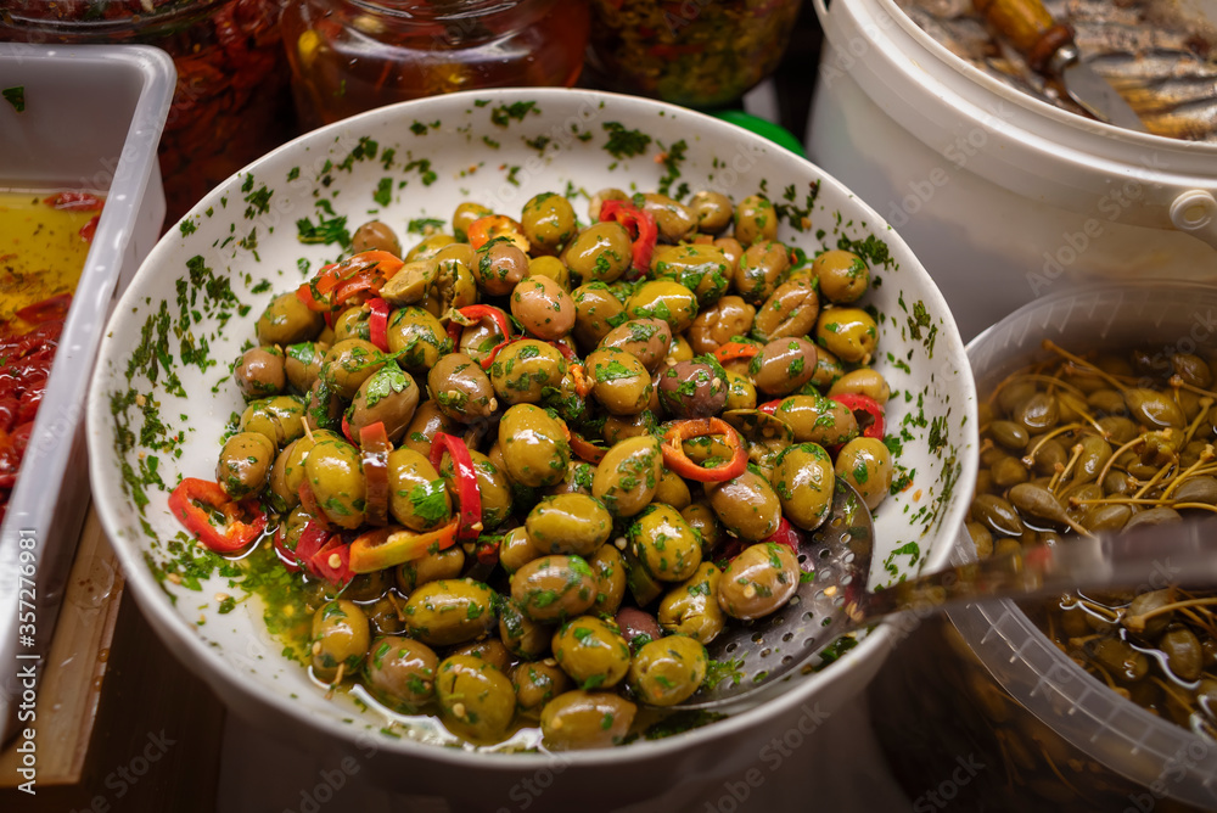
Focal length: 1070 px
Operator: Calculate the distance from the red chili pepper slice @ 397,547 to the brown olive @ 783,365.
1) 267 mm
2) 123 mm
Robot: 2) 123 mm
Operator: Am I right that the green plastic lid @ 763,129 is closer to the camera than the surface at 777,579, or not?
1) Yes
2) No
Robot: 2) No
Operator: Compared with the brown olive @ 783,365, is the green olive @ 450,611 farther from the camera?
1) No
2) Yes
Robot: 1) No
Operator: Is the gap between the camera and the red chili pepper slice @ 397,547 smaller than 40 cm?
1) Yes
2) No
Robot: 1) Yes
